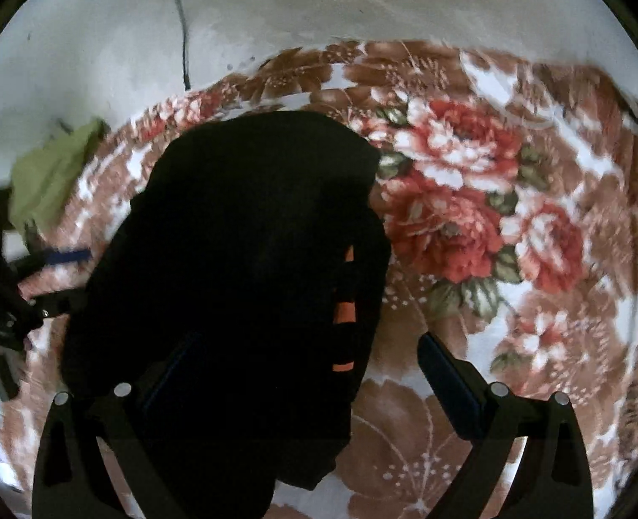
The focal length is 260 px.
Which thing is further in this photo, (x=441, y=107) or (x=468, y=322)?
(x=441, y=107)

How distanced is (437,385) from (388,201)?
22.6cm

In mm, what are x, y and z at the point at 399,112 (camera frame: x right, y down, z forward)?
(118, -214, 322)

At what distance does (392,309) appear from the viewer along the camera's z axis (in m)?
0.223

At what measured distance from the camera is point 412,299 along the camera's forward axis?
0.223 m

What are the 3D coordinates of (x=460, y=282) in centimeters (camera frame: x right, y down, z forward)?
(13.2, 2.1, 21.7)

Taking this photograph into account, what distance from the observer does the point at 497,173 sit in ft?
0.858

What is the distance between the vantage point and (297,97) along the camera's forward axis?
1.266 feet

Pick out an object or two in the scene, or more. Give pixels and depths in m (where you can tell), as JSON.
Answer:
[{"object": "dark cable", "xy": [185, 34]}, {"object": "green cloth", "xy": [52, 175]}, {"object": "garment", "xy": [238, 242]}, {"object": "blanket", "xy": [482, 200], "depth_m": 0.249}]

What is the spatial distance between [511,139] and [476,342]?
11.36 inches

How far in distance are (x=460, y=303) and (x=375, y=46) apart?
0.420 m

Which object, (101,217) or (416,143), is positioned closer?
(416,143)

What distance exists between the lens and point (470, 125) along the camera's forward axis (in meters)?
0.286

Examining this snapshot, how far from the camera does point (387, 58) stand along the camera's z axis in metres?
0.328

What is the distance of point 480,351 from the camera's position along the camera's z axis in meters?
0.183

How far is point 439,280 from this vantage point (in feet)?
0.735

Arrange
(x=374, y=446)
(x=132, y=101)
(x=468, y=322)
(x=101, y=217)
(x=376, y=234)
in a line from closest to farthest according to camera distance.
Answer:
1. (x=374, y=446)
2. (x=468, y=322)
3. (x=376, y=234)
4. (x=101, y=217)
5. (x=132, y=101)

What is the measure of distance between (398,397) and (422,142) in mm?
303
